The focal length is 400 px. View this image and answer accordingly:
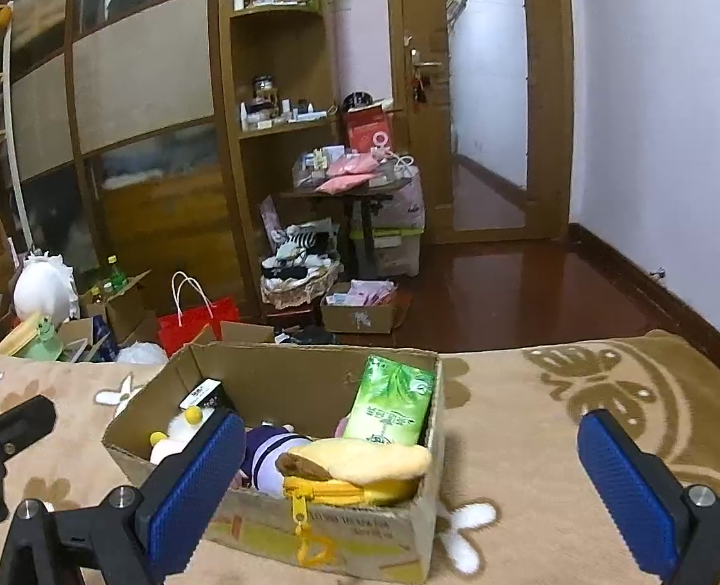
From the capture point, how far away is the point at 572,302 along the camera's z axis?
1443mm

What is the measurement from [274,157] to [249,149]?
0.576 feet

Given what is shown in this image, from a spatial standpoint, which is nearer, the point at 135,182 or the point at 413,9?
the point at 135,182

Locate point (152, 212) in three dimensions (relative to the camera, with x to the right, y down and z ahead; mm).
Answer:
(-845, -319, 1425)

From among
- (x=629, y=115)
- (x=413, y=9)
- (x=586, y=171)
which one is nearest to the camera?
(x=629, y=115)

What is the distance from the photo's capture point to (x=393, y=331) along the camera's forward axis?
4.408 feet

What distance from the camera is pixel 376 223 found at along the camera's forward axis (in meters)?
1.521

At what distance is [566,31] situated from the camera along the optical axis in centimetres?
147.5

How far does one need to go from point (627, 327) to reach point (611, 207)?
2.138 feet

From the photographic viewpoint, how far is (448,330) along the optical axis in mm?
1363

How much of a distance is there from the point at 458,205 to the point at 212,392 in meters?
1.860

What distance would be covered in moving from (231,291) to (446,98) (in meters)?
1.298

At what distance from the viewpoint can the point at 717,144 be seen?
2.620 feet

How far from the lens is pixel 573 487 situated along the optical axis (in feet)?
0.865

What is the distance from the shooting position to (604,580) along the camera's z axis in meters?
0.184

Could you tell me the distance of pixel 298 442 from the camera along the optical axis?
0.308 m

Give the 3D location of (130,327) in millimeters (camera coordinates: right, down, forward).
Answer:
(-784, 112, 1184)

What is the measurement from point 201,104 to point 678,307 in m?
1.850

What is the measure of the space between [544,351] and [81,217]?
1.883 meters

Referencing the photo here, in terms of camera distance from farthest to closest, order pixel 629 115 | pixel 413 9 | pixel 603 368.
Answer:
1. pixel 413 9
2. pixel 629 115
3. pixel 603 368

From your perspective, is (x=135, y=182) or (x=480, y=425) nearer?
(x=480, y=425)

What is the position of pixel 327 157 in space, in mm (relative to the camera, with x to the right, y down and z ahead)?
(-117, -449, 1275)

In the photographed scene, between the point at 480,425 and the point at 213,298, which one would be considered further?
the point at 213,298
